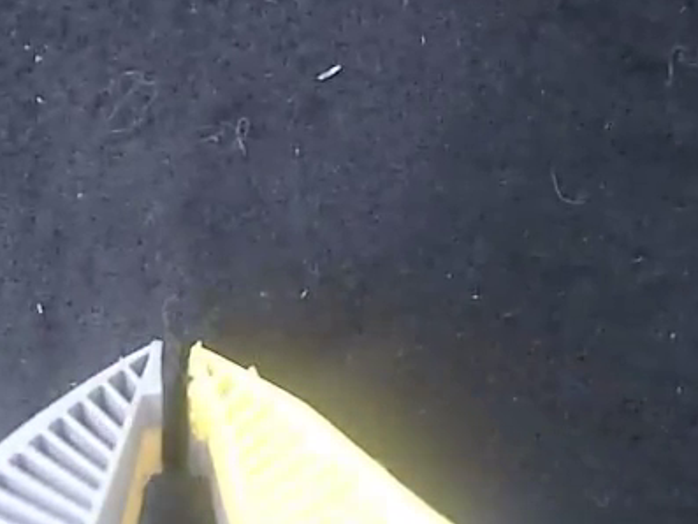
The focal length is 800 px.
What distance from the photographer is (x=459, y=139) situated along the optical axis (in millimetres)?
144

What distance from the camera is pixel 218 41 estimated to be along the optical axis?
0.466 feet

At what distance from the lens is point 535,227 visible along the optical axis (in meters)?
0.144

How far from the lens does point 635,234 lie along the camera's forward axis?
0.144 m

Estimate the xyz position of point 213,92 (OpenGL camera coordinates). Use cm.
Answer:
(-2.4, 3.0, -14.1)

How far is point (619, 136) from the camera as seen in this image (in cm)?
14.6

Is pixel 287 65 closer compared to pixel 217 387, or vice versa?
pixel 217 387

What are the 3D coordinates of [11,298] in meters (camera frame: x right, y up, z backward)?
(-0.059, -0.006, -0.134)

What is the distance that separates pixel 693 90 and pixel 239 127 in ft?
0.260

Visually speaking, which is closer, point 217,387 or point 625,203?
point 217,387

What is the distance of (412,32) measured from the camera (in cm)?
14.5

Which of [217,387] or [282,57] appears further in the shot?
[282,57]

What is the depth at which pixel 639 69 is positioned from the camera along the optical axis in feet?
0.482

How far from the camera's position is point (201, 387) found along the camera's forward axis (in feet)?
0.373

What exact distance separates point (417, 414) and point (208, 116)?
63 mm

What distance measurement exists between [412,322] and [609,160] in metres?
0.045

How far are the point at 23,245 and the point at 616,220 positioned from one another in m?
0.103

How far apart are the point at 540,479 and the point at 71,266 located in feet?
0.287

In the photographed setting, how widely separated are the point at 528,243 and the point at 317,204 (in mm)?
37

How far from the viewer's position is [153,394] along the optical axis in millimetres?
110

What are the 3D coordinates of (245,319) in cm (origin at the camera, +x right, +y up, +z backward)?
(-1.8, -1.0, -13.7)
